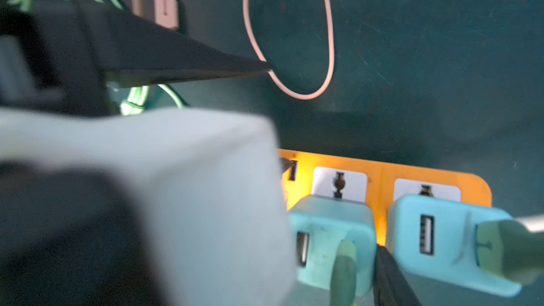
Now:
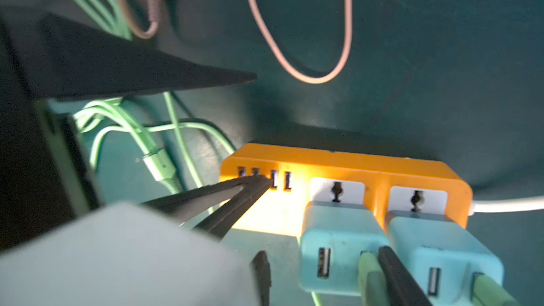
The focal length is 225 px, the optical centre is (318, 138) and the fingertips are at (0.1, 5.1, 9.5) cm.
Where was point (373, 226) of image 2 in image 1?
[366, 218]
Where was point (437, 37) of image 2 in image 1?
[408, 57]
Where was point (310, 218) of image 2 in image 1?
[299, 204]
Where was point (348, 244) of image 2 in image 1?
[327, 230]
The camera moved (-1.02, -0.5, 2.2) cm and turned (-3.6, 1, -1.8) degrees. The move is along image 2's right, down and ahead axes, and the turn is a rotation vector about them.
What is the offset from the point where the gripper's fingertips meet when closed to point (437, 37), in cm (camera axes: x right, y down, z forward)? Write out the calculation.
In image 1: (408, 57)
Lens distortion: small
With the camera's turn undone = (408, 57) rotated by (3.6, -1, 1.8) degrees = (408, 44)
Disparity in x = 408 - 437 = -29 px
Pixels from centre = 408 - 318 = 90 px
Depth = (focal length * move right - pixels from centre * move ahead) / disparity = (225 * (-1.02) - 90 * 2.2) / (-29) = (-229.5 - 198) / (-29) = -427.5 / (-29) = 14.7 cm
Right of the camera: about 7.7 cm
Down from the camera: about -6.1 cm
From the fingertips = (right, down, depth) - fingertips = (7.7, -6.1, 14.7) - (0.1, 5.1, 9.5) = (7.6, -11.2, 5.2) cm
Between the fingers? no
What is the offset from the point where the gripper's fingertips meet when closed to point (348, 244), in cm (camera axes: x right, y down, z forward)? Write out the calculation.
In image 1: (327, 230)
Lens distortion: small
With the camera's turn undone = (327, 230) rotated by (3.6, -1, 1.8) degrees = (320, 214)
Disparity in y = 214 - 244 = -30 px
Pixels from centre = 214 - 138 = 76 px
Depth = (focal length * move down - pixels from centre * move ahead) / disparity = (225 * (-0.5) - 76 * 2.2) / (-30) = (-112.5 - 167.2) / (-30) = -279.7 / (-30) = 9.3 cm
Right of the camera: about 1.3 cm
Down from the camera: about 4.1 cm
From the fingertips = (right, down, depth) - fingertips = (1.3, 4.1, 9.3) - (0.1, 5.1, 9.5) = (1.2, -1.0, -0.2) cm
Between the fingers? yes
